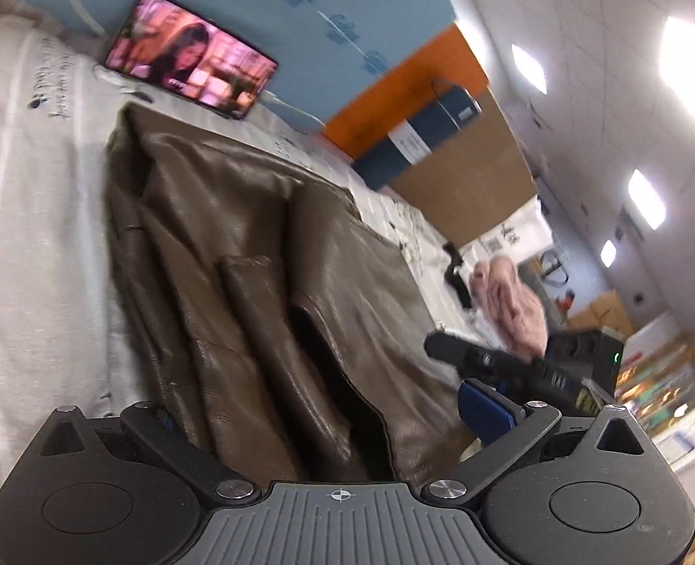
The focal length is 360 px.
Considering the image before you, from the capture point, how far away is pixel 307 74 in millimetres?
356

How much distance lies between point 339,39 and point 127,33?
0.227 metres

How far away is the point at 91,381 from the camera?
0.094 m

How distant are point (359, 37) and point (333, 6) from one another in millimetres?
63

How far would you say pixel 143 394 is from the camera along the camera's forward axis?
108 mm

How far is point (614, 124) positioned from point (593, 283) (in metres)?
3.401

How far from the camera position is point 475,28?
12.646 feet

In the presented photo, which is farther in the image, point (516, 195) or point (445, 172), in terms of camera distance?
point (516, 195)

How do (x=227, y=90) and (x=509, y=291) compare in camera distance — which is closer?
(x=227, y=90)

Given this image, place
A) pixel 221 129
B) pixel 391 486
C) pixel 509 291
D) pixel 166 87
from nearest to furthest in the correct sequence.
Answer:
pixel 391 486 < pixel 166 87 < pixel 221 129 < pixel 509 291

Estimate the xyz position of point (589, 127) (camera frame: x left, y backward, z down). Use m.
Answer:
(-2.901, -3.327, -1.885)

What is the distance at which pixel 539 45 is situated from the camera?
2.995 m

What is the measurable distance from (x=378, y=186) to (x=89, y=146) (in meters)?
0.467

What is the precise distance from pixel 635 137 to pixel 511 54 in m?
2.304

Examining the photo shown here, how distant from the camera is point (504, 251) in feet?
3.436

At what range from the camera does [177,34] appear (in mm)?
209

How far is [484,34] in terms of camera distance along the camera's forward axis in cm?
395.9

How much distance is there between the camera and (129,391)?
10.5 centimetres

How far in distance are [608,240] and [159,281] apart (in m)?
6.373

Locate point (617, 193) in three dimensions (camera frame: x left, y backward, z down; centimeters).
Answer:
(-356.2, -370.2, -121.2)

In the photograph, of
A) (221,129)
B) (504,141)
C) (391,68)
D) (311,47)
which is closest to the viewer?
(221,129)

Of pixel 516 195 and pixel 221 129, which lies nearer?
pixel 221 129

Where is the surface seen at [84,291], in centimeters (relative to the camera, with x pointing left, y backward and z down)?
(9.8, -10.9, 0.3)
